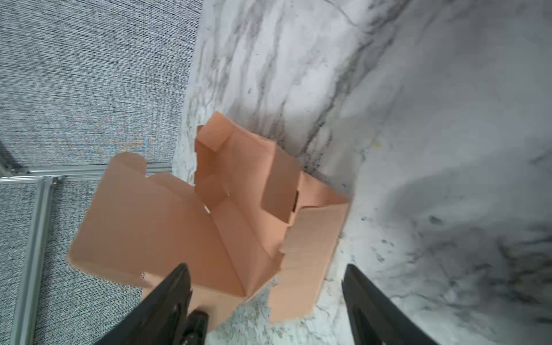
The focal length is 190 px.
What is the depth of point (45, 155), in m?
0.625
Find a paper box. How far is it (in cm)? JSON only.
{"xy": [251, 225], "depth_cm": 23.4}
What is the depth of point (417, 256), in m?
0.105
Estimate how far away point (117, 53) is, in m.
0.447
